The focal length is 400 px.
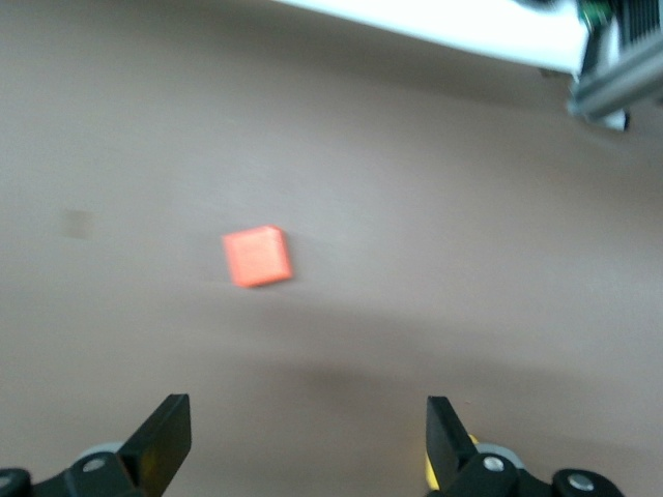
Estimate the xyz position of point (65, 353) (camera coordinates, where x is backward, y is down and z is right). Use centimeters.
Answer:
(-41.4, 10.5, -28.0)

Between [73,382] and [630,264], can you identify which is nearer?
[73,382]

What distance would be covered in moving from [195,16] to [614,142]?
47.3 centimetres

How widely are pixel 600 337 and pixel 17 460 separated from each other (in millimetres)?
638

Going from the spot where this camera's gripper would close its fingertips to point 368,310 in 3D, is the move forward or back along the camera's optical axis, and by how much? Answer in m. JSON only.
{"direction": "forward", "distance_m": 0.266}

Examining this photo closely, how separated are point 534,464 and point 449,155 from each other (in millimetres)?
357

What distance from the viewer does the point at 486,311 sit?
0.44 m

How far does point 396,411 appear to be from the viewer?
17.11 inches

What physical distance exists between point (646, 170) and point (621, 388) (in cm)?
24.7

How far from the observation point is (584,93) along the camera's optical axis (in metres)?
0.41

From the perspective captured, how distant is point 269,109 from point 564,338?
1.337 ft

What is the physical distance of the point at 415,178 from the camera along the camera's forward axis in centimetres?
43.0

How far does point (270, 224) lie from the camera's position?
1.386 ft

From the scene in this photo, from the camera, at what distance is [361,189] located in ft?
1.40

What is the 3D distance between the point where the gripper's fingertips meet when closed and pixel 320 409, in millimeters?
286

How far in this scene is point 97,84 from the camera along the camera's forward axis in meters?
0.41

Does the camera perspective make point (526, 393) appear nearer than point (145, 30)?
No

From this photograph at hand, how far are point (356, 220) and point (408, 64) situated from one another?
0.575 ft

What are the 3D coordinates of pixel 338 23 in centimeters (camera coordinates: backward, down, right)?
(-42.2, -24.3, 0.4)

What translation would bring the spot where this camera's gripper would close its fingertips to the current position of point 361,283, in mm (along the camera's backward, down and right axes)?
(-265, -30, 38)

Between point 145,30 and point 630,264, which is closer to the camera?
point 145,30

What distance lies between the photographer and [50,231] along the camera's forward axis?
0.41 meters

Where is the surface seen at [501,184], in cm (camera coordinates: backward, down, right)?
(-43.6, -7.4, 18.2)

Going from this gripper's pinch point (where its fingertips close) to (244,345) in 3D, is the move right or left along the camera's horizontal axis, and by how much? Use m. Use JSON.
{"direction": "left", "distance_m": 0.085}

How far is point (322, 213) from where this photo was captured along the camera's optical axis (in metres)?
0.42
